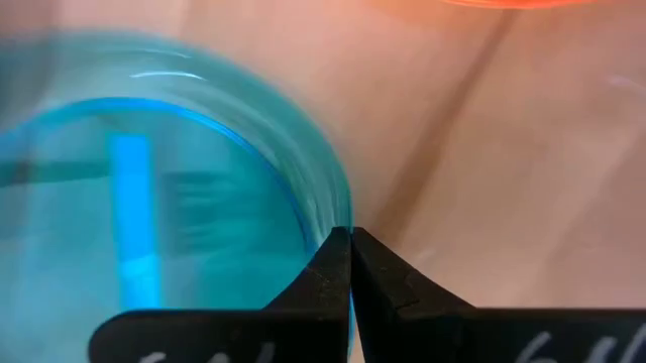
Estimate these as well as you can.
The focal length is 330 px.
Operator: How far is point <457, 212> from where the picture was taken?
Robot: Close to 0.102 m.
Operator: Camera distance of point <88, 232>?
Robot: Roughly 0.122 m.
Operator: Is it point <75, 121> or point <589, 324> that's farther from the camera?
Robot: My answer is point <75, 121>.
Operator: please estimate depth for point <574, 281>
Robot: Its depth is about 0.103 m.
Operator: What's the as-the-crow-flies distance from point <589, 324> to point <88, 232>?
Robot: About 0.146 m apart.
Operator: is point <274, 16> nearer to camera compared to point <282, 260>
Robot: yes
